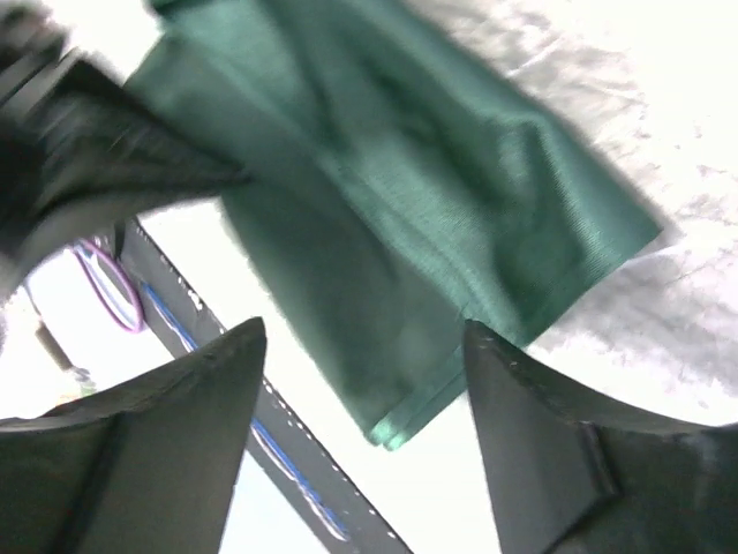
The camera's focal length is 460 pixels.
[request] camera to point (472, 492) distance pls
(Unit: cm) Digits only.
[reply] 25.3
[request] the depth at point (143, 413), in cm? Digits only.
[reply] 7.6
[request] Estimate the distance between the camera and point (528, 256). (Unit: cm) Digits only.
[reply] 16.7
[request] Based on this photo, what's the distance between point (630, 419) and point (528, 256), in cm? Digits only.
[reply] 10.2
[request] I need the depth offset of point (698, 128) relative to point (630, 419), please. (Unit: cm) Digits only.
[reply] 5.8
[request] What's the distance from my viewpoint to point (544, 272), in cm? Digits only.
[reply] 16.4
[request] depth of point (164, 420)
(Unit: cm) Digits only.
[reply] 8.3
